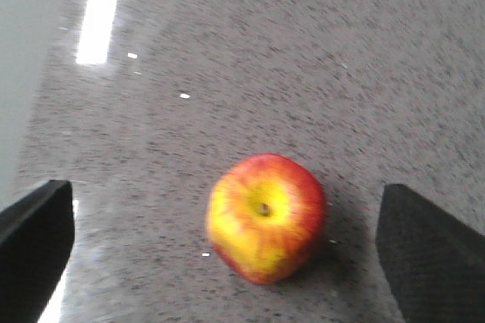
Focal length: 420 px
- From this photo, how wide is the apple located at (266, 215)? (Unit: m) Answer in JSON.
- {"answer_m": 0.070}
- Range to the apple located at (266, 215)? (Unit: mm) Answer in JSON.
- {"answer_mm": 229}
